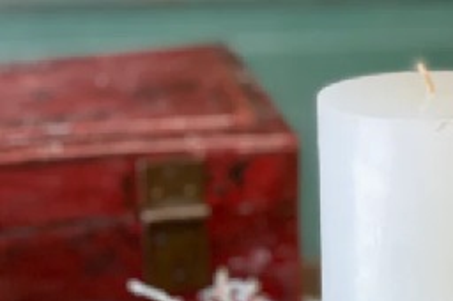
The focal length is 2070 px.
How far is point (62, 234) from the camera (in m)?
0.94
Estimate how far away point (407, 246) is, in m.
0.66
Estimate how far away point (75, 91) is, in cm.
99.3
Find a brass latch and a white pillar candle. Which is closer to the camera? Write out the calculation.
Brass latch: at (174, 223), depth ≈ 94.5 cm
White pillar candle: at (436, 261), depth ≈ 65.7 cm
Compare the depths: 65.7 < 94.5
Answer: white pillar candle
